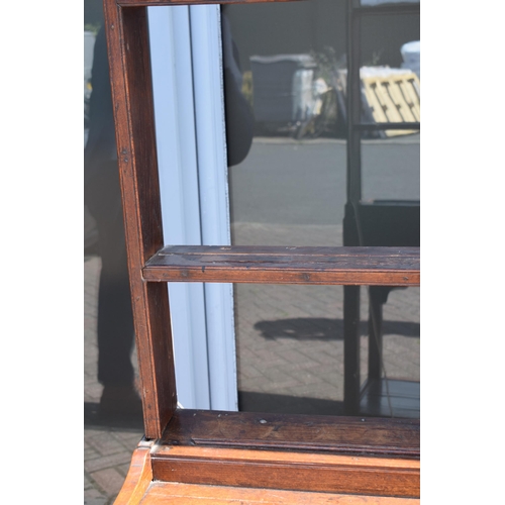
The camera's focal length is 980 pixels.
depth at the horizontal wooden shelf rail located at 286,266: 1.4 meters
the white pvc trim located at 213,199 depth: 1.8 meters
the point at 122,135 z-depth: 1.4 meters
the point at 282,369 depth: 2.0 meters
